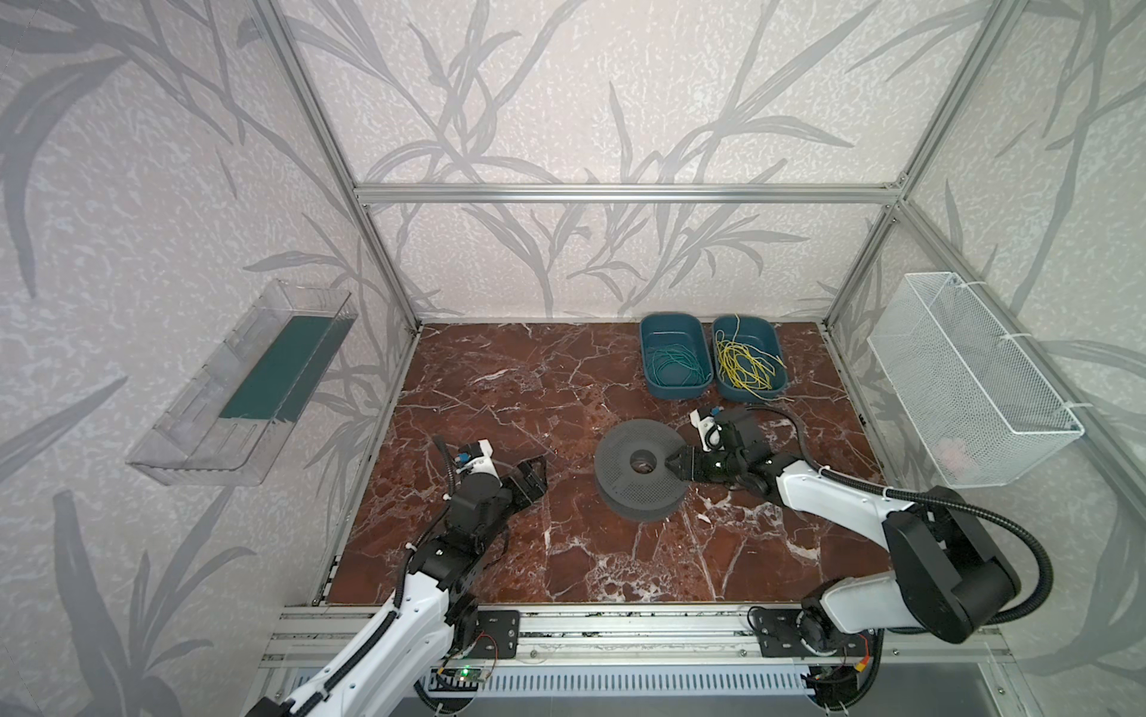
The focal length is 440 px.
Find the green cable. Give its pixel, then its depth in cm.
(671, 370), 113.9 cm
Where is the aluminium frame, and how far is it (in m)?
(399, 287), 1.157 m
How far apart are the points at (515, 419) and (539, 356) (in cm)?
20.0
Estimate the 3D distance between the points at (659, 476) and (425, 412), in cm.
58.1
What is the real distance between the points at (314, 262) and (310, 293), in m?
0.061
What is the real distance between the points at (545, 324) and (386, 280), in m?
0.422
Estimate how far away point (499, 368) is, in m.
1.139
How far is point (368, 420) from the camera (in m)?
1.060
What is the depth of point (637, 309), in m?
1.261
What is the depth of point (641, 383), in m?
1.104
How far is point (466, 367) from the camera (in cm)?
114.5
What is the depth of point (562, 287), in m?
1.201
